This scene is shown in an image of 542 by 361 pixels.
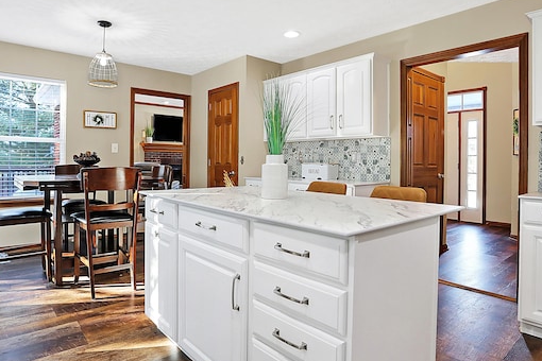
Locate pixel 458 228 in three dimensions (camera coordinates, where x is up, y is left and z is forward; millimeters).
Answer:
(-783, -3054, 5970)

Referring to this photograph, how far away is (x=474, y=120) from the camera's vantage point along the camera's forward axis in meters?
6.38

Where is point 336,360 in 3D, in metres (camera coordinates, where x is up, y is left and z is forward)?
(-0.56, -0.20, 1.13)

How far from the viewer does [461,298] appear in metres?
3.04

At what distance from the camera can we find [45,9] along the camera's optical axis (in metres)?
3.18

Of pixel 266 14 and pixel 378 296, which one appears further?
pixel 266 14

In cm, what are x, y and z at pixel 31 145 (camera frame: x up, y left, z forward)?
(44, 302, 446)

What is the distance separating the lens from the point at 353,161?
426 centimetres

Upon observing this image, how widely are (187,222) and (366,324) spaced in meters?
1.05

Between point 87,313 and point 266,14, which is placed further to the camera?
point 266,14

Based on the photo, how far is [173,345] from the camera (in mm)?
2170

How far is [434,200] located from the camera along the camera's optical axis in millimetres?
4443

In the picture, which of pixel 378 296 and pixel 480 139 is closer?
pixel 378 296

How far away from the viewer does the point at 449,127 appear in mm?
6710

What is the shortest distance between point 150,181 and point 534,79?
338 cm

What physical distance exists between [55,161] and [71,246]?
3.83 ft

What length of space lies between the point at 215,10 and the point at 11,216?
262 centimetres

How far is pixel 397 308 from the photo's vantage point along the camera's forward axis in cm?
132

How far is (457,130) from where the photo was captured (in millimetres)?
6593

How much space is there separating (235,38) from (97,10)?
1451mm

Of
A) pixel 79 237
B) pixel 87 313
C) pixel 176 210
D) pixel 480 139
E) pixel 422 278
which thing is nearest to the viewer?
pixel 422 278

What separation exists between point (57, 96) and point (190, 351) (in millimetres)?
4158

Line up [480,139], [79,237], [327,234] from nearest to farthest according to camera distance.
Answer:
[327,234], [79,237], [480,139]
